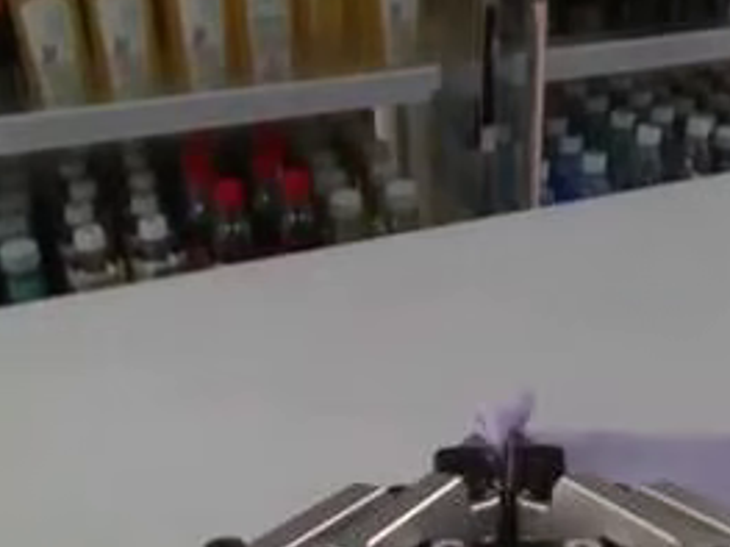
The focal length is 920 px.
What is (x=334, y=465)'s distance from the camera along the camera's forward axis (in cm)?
35.5

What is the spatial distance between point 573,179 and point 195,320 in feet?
2.682

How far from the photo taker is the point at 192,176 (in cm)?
105.8

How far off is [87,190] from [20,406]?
2.439 ft

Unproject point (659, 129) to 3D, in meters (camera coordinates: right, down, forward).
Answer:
(0.403, -0.196, 1.215)

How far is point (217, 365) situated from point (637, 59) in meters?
0.842

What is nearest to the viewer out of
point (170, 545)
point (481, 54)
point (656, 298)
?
point (170, 545)

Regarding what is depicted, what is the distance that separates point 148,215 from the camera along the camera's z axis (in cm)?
104.3

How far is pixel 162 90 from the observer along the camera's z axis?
3.153ft

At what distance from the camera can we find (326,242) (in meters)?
1.080

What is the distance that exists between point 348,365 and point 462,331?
5.7cm

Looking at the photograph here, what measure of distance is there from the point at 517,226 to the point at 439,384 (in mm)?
154

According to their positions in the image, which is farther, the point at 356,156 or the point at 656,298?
the point at 356,156

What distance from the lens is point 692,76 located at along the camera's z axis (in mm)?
1393

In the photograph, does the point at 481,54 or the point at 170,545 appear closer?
the point at 170,545

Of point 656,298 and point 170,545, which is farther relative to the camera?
point 656,298

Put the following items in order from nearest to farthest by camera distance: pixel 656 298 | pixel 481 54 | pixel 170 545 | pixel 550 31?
pixel 170 545 → pixel 656 298 → pixel 481 54 → pixel 550 31

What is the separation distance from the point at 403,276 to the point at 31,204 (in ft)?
2.509

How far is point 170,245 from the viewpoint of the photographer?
1.016m

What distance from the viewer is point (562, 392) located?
0.387 metres

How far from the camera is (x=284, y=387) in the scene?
0.399 meters

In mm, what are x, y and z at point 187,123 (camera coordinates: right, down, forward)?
(-182, -156, 965)

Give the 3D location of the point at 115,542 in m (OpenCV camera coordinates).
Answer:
(-0.085, 0.093, 0.328)
